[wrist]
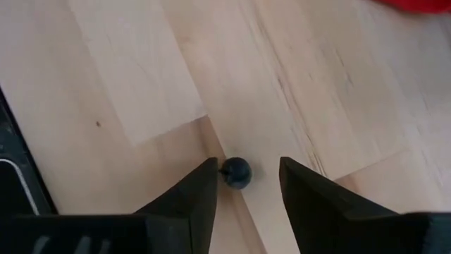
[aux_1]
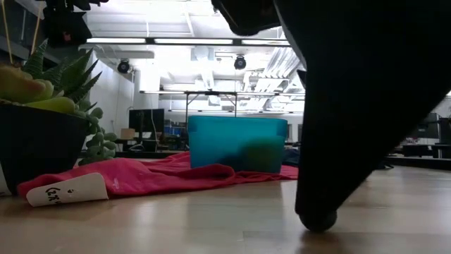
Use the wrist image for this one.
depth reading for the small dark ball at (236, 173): 10.8 centimeters.
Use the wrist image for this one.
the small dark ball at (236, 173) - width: 1.4 centimeters.
